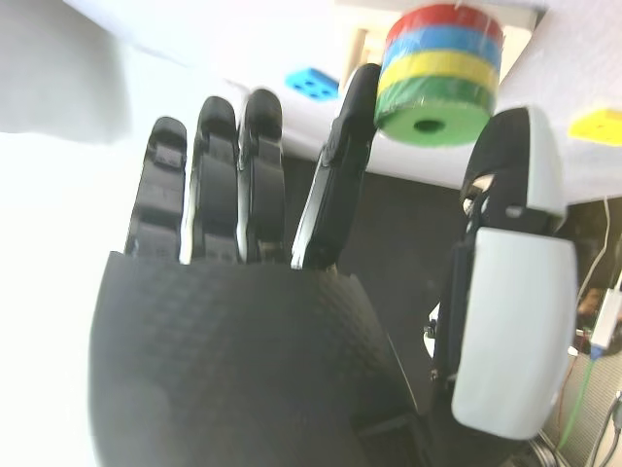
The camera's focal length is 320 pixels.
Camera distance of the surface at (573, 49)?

Its depth is about 175 mm.

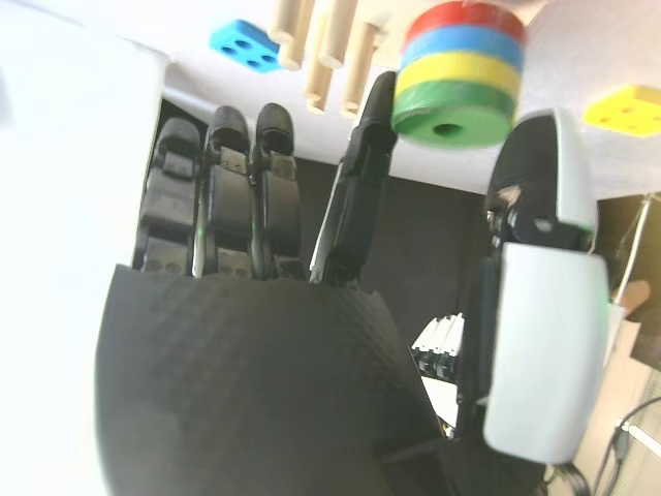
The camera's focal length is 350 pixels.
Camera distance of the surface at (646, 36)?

Its depth is about 143 mm.

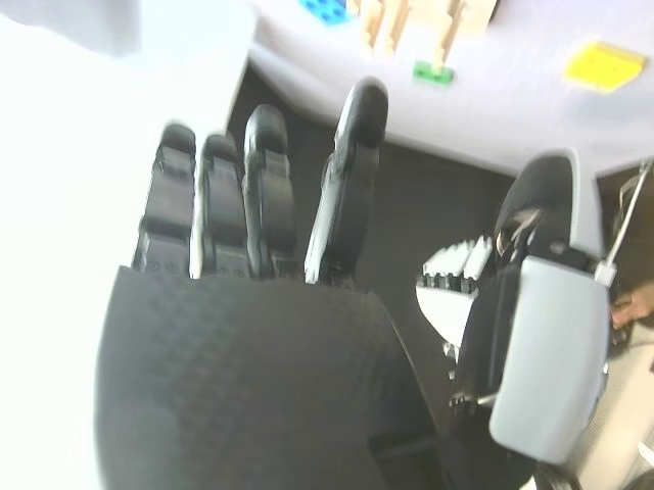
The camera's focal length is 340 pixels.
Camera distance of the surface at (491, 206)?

Its depth is about 896 mm.

